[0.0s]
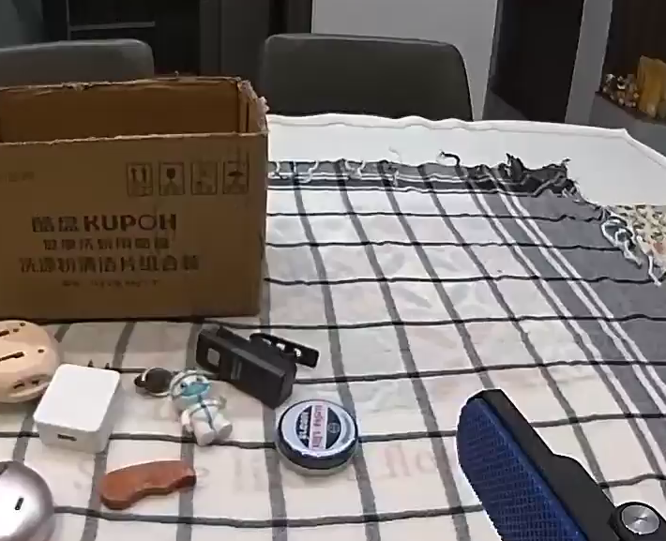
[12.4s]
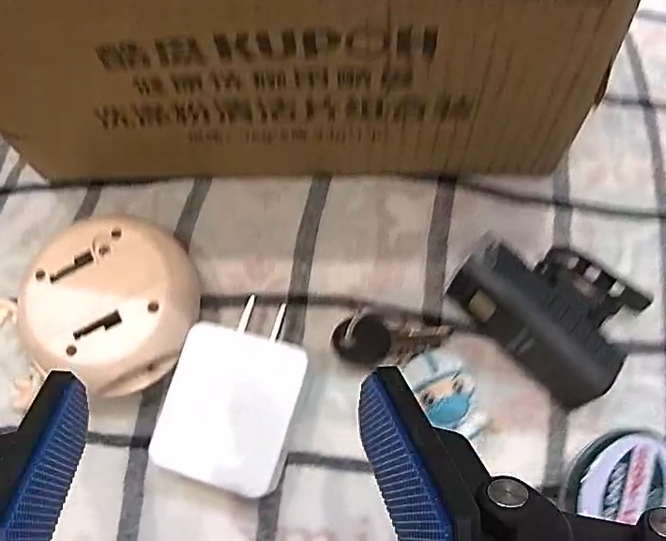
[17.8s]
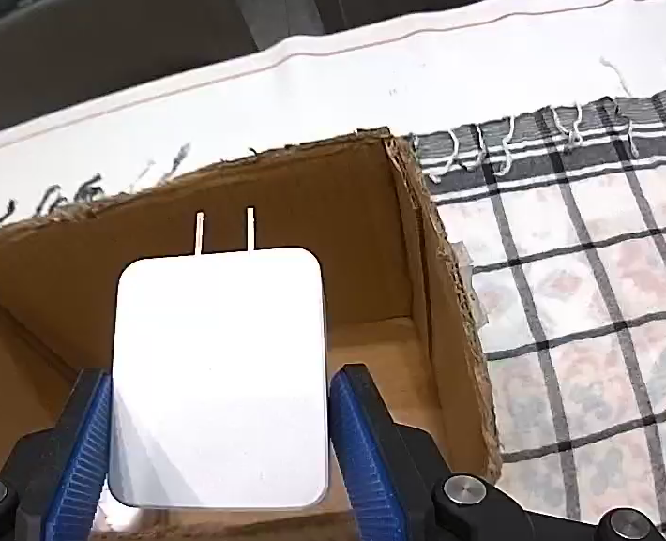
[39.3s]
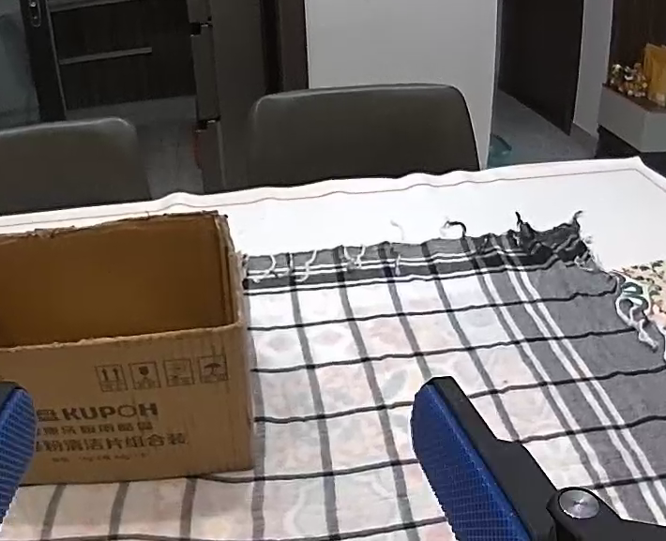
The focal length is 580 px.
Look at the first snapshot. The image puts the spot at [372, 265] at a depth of 53.1 centimetres.
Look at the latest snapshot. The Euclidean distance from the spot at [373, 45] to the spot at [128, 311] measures 131.1 centimetres.
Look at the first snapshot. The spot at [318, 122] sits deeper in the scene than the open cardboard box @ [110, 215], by 47.7 centimetres.
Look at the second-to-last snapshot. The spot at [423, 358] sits 32.4 centimetres from the camera.
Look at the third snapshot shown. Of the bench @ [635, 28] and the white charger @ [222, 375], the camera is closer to the white charger.
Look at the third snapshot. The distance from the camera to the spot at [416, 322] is 33.2 centimetres.
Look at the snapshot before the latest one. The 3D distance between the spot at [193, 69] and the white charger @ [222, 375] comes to 53.5 centimetres.
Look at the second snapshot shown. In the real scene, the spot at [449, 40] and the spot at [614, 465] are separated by 15.1 centimetres, point to point.
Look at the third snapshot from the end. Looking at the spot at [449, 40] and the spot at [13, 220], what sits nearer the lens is the spot at [449, 40].
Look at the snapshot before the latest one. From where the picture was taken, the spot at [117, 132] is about 53.8 centimetres away.
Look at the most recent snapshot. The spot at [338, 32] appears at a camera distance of 152.5 centimetres.
